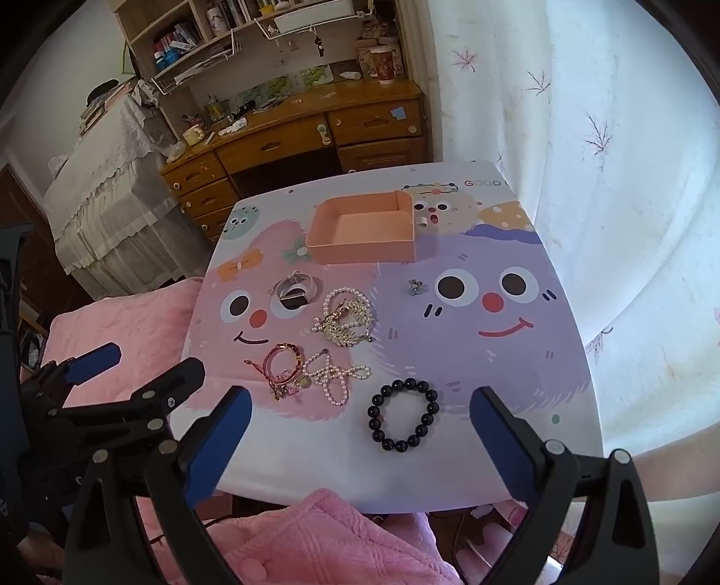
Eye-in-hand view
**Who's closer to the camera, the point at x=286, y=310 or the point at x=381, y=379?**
the point at x=381, y=379

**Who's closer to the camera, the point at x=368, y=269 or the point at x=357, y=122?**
the point at x=368, y=269

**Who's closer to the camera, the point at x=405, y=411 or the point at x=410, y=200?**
the point at x=405, y=411

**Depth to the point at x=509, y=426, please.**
7.7 centimeters

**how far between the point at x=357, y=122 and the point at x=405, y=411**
95.7 centimeters

